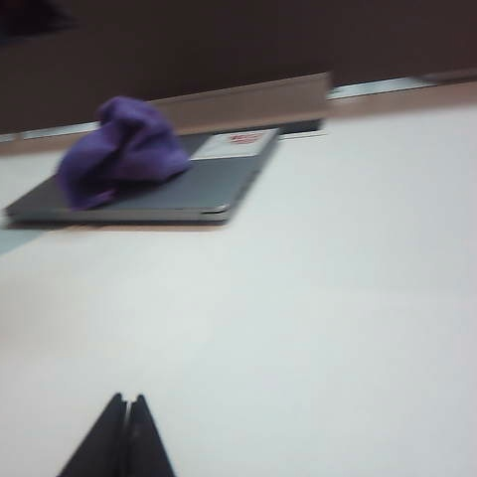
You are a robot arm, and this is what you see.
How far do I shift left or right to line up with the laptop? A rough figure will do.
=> right by 4 cm
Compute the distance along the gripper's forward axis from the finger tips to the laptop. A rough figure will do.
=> 38 cm
